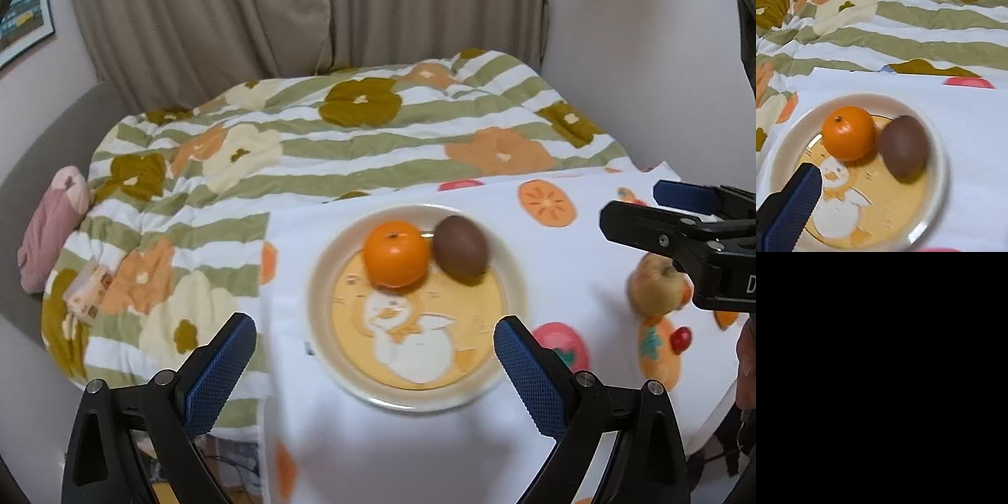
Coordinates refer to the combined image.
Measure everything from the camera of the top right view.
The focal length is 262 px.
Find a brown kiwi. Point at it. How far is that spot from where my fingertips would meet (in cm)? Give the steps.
Where the fingertips would meet: pixel (921, 166), depth ~ 12.9 cm
Brown kiwi: pixel (904, 147), depth ~ 24.6 cm
Ahead = object depth - fingertip depth = 24.6 - 12.9 = 11.7 cm
Right of the fingertips ~ -1.4 cm
Down from the fingertips ~ 1.4 cm
Distance = sqrt(ahead**2 + right**2 + down**2) = sqrt(11.7**2 + (-1.4)**2 + 1.4**2) = 11.9 cm
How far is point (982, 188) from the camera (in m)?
0.246
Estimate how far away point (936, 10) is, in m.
0.751
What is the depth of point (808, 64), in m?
0.724
